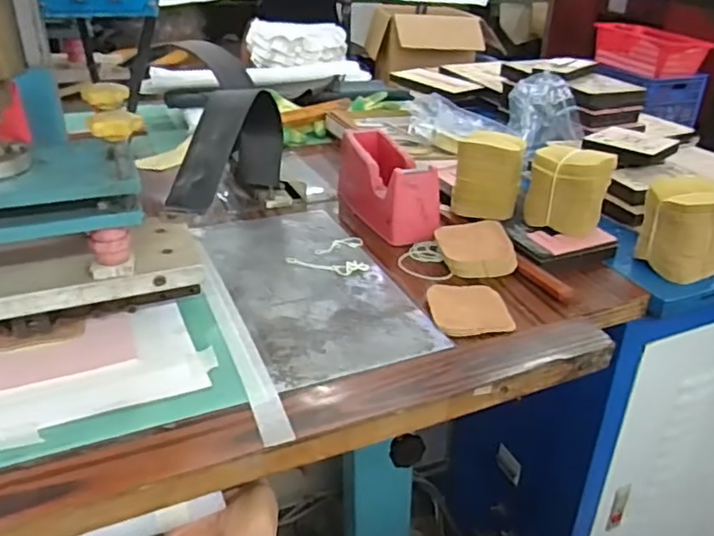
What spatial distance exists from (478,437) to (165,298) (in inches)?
25.56

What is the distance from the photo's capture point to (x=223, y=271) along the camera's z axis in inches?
27.40

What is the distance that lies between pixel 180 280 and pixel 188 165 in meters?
0.202

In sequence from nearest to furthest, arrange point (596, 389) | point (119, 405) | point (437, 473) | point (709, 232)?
point (119, 405) → point (709, 232) → point (596, 389) → point (437, 473)

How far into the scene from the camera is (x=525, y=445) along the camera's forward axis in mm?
952

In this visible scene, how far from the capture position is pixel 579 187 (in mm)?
705

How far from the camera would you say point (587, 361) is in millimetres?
594

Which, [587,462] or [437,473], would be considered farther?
[437,473]

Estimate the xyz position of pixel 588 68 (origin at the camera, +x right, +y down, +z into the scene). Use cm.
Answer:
(42.3, -36.5, 112.3)

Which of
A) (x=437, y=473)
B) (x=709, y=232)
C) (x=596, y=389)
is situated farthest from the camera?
(x=437, y=473)

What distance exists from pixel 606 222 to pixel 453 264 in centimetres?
27.3

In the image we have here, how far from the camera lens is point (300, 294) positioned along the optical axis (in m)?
0.668

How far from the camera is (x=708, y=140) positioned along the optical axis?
2.199m

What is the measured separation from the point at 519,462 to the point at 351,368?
0.528m

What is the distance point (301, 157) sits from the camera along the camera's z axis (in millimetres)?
1085

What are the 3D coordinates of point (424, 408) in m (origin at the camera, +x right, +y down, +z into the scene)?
(0.057, 0.119, 0.528)

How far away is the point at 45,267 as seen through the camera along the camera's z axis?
0.573 m

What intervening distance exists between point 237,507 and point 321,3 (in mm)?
2418

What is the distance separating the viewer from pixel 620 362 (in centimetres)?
73.6

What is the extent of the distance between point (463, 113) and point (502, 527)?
695 millimetres

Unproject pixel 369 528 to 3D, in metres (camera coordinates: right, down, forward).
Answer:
(0.020, 0.407, 0.974)

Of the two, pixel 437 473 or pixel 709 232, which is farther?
pixel 437 473

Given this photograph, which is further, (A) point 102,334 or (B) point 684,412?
(B) point 684,412
